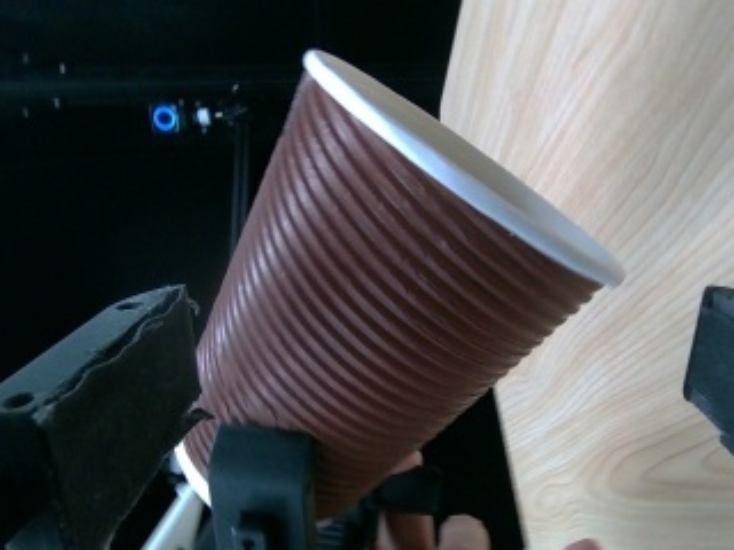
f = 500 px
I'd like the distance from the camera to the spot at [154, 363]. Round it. About 8cm.
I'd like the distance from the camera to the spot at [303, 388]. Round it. About 12cm.
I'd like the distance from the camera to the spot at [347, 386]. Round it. About 11cm.
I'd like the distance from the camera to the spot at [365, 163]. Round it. About 10cm.
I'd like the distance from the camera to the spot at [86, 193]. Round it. About 150cm.
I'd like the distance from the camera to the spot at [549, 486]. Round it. About 38cm.
